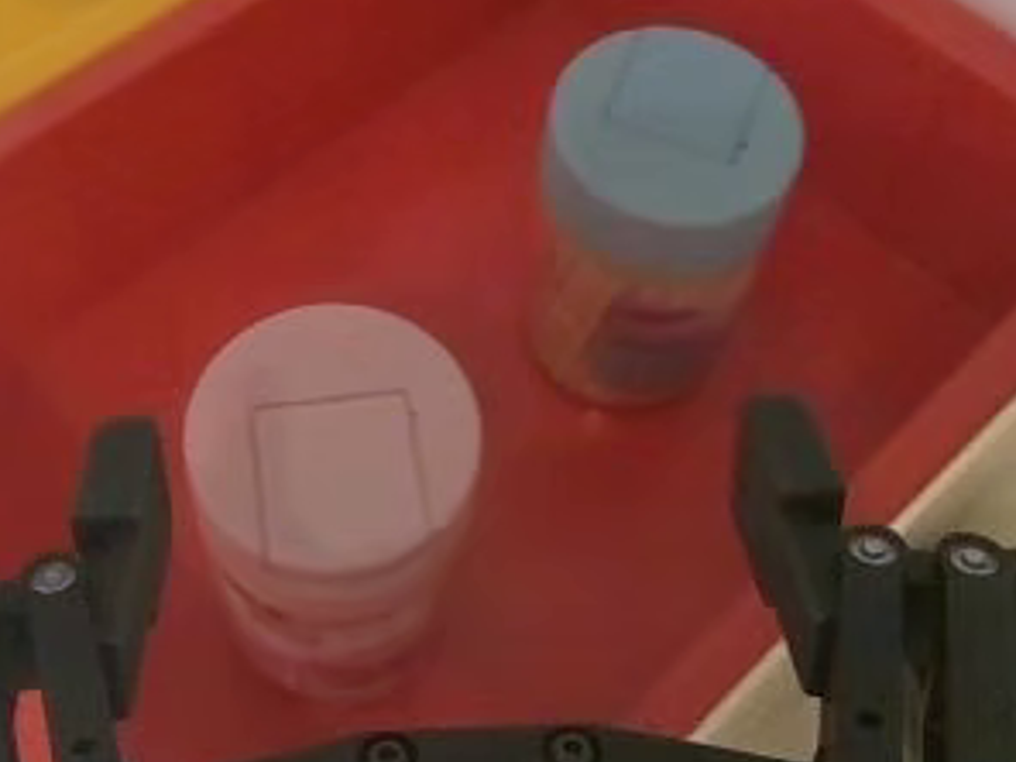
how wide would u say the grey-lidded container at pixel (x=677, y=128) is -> ~1.7 in.
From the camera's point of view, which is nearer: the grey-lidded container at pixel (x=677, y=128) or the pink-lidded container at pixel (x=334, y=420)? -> The pink-lidded container.
